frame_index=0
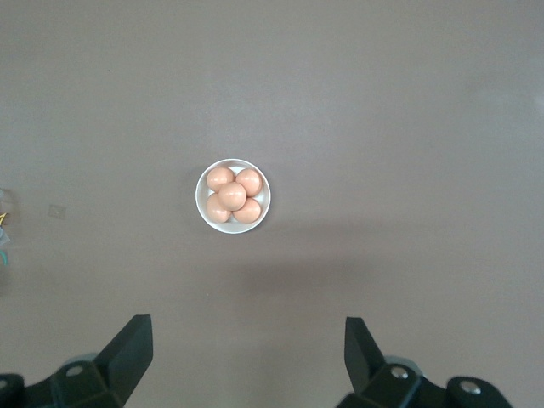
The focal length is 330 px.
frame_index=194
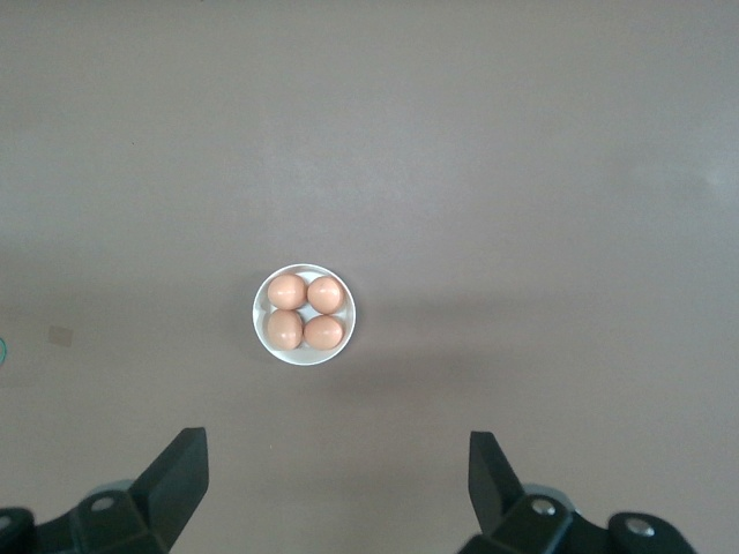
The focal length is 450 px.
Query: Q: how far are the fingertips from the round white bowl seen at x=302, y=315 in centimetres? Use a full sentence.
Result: From the fingertips, the distance to the round white bowl seen at x=302, y=315 comes to 38.2 cm.
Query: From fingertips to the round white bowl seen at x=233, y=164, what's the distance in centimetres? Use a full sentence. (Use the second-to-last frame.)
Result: The separation between the fingertips and the round white bowl seen at x=233, y=164 measures 40.5 cm.
